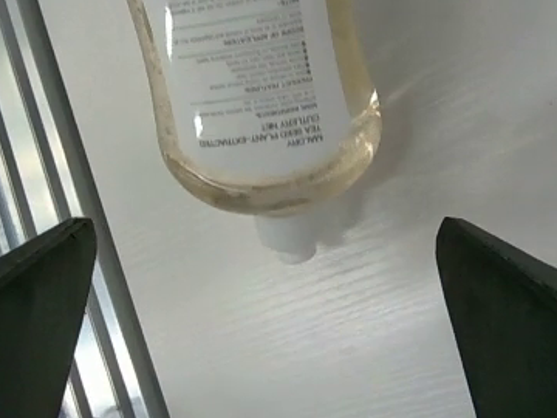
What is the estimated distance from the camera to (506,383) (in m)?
0.111

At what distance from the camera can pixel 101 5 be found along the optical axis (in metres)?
0.353

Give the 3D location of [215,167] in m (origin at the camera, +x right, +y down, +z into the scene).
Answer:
(-0.021, -0.014, 0.206)

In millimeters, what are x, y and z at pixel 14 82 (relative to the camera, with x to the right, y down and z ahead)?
(-170, -81, 381)

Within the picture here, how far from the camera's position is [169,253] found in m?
0.339

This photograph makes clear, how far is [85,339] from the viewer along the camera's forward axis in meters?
0.362

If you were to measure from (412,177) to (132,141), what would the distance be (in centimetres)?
16.1

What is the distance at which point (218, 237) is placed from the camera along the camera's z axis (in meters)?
0.326

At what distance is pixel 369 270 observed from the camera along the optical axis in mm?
295

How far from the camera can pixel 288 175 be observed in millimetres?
205

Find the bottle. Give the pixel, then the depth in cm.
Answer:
(249, 25), 19.3 cm

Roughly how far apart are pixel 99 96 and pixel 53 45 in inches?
2.01

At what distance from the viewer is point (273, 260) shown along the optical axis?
1.031 ft

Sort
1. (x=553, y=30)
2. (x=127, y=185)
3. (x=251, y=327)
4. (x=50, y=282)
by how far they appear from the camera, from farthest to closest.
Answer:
(x=127, y=185)
(x=251, y=327)
(x=553, y=30)
(x=50, y=282)

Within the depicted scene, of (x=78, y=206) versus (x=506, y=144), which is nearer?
(x=506, y=144)

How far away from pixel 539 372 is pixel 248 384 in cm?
24.0

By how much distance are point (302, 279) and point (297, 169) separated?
115 millimetres

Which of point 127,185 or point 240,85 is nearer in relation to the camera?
point 240,85
